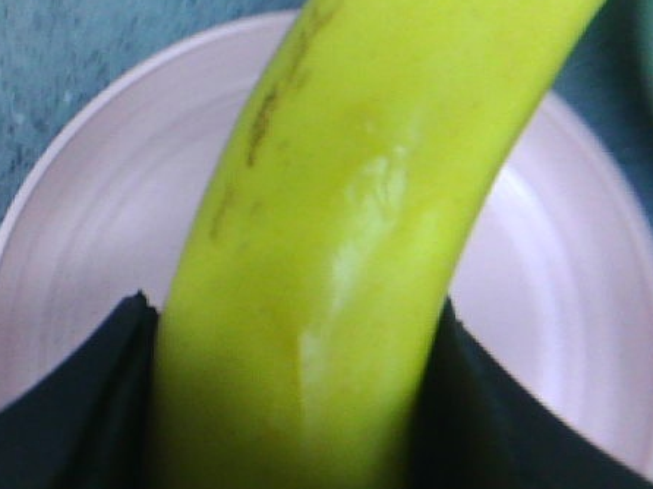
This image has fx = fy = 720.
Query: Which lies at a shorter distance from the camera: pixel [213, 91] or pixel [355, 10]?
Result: Pixel [355, 10] is closer.
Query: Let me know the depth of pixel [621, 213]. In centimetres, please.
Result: Depth: 22.3 cm.
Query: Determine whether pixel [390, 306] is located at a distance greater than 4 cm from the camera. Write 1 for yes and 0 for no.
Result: 1
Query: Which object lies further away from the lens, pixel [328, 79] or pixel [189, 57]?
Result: That would be pixel [189, 57].
